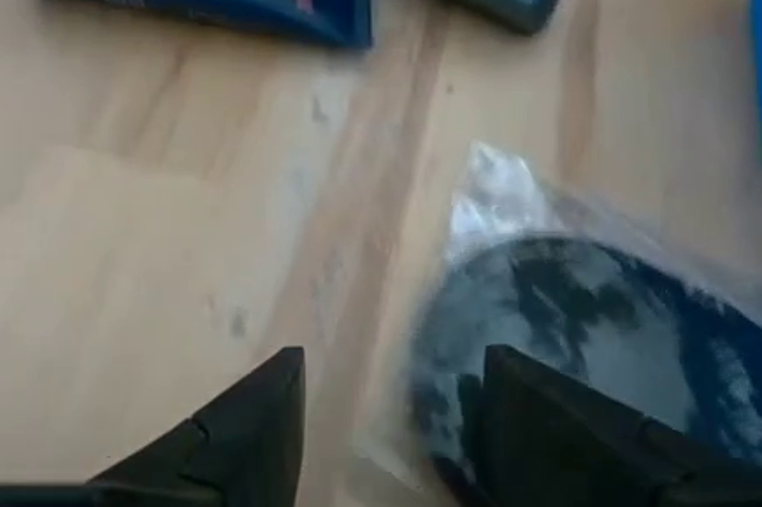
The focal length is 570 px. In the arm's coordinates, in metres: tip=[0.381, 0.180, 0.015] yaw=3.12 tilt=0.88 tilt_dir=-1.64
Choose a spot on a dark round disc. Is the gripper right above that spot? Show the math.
Dark round disc: at (632, 365)
Where the gripper would land: (382, 395)
Error right in the picture ≈ 0.058 m
Error up in the picture ≈ 0.008 m
Picture right, in the arm's axes = (cos(yaw), sin(yaw)) = (cos(3.12), sin(3.12)) = (-1.000, 0.022)
Picture up, in the arm's axes = (-sin(yaw), cos(yaw)) = (-0.022, -1.000)
Move = error right · picture right + error up · picture up = 0.058 · (-1.000, 0.022) + 0.008 · (-0.022, -1.000) = (-0.058, -0.007) m
Goal = tip + move = (0.381, 0.180) + (-0.058, -0.007) = (0.323, 0.173) m
Distance to move = √((-0.058)² + (-0.007)²) = 0.058 m
Lined up (within 0.02 m)? 0.058 ≥ 0.02, so no
